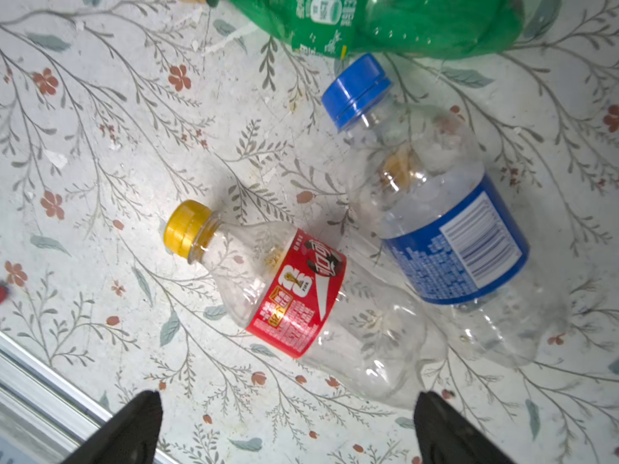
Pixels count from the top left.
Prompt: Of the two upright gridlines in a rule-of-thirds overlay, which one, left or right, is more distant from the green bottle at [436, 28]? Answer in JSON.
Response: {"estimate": "left"}

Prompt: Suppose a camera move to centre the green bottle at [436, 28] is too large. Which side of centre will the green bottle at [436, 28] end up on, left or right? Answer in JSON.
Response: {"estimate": "left"}

